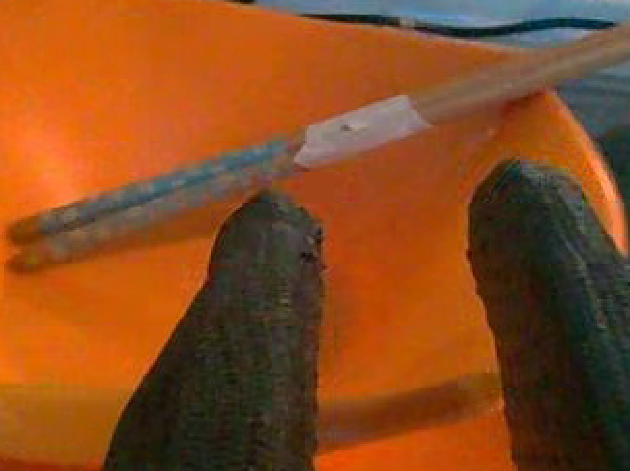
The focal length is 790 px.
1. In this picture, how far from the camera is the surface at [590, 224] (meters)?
0.082 m
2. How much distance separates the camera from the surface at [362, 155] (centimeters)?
21.4 cm
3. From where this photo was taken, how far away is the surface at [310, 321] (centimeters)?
8.2 cm
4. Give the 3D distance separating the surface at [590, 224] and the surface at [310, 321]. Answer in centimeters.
3.1 cm
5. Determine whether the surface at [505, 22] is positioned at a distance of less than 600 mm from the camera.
yes
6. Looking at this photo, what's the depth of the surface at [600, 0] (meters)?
0.463 m
